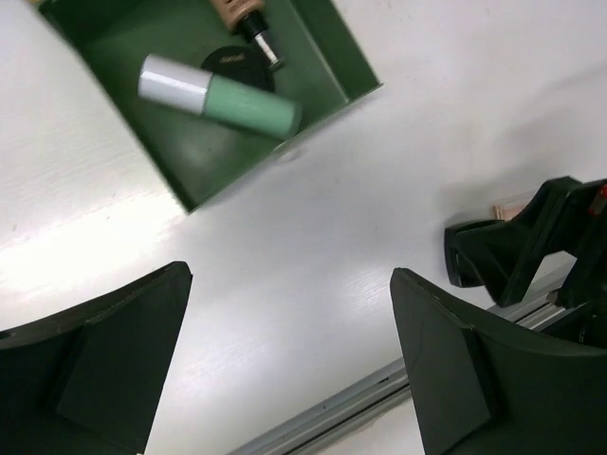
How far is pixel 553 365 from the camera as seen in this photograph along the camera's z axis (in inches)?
2.11

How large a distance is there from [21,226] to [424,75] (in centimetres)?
38.6

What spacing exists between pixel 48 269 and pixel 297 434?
0.893ft

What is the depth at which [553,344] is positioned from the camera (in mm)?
72

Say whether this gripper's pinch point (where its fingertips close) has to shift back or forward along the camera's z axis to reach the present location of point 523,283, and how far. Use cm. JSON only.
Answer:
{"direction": "forward", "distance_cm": 11.1}

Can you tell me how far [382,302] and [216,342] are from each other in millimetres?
166

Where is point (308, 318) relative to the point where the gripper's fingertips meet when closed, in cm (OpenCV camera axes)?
(1.1, 6.7, 20.8)

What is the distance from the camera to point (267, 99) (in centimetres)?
28.1

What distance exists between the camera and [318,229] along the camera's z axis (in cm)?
35.5

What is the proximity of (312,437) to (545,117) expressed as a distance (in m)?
0.429

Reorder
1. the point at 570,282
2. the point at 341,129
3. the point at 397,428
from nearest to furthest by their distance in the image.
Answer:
the point at 570,282
the point at 341,129
the point at 397,428

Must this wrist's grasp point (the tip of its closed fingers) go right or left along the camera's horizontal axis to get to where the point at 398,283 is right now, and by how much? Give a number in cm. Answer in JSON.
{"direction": "right", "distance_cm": 4.2}

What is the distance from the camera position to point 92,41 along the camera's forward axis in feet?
0.970

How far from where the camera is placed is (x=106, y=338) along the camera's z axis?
0.089 m

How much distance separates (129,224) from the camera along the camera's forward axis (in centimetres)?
31.2

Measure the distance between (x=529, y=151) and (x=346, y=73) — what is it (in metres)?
0.235

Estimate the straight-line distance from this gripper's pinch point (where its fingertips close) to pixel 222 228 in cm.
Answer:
19.5

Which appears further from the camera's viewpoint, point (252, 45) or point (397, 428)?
point (397, 428)

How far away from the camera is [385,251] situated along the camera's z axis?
37.4cm

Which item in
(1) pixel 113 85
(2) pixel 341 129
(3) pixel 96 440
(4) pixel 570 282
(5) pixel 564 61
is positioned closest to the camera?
(3) pixel 96 440

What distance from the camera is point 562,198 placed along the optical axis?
0.218 m

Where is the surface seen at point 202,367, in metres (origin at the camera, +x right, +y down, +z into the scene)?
(-0.091, 0.123, 0.335)

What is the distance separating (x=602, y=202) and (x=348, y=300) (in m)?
0.216

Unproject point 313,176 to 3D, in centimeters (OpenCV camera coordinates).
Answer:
(0.9, -5.1, 35.0)

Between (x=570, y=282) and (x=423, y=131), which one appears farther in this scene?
(x=423, y=131)

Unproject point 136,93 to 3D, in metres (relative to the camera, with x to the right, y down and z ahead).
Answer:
(-0.139, -0.114, 0.306)
